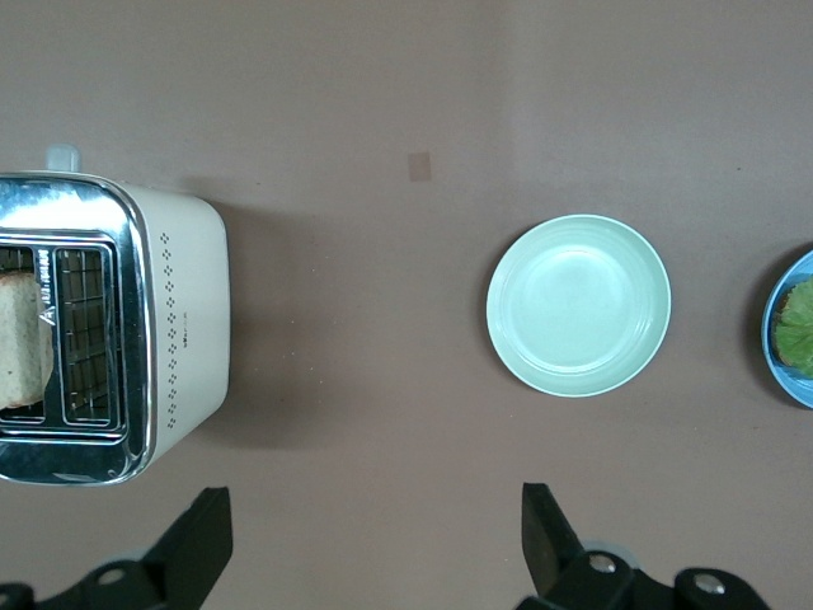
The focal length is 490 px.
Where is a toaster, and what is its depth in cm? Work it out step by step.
Position in the image: (128, 261)
Edges: (114, 182), (114, 482)
Size in the image = 482 - 182 = 300 px
Real size ≈ 23.6 cm
Depth = focal length × real size / size in the image = 490 × 23.6 / 300 = 38.5 cm
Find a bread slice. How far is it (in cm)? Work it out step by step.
Position in the image: (27, 352)
Edges: (26, 273), (26, 404)
Size in the image = 404 - 273 = 131 px
Real size ≈ 10.3 cm
Depth = focal length × real size / size in the image = 490 × 10.3 / 131 = 38.5 cm
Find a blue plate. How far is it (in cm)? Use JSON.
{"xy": [792, 380], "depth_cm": 53.6}
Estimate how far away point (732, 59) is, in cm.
51.5
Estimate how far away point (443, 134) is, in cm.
52.9
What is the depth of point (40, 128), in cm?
53.3
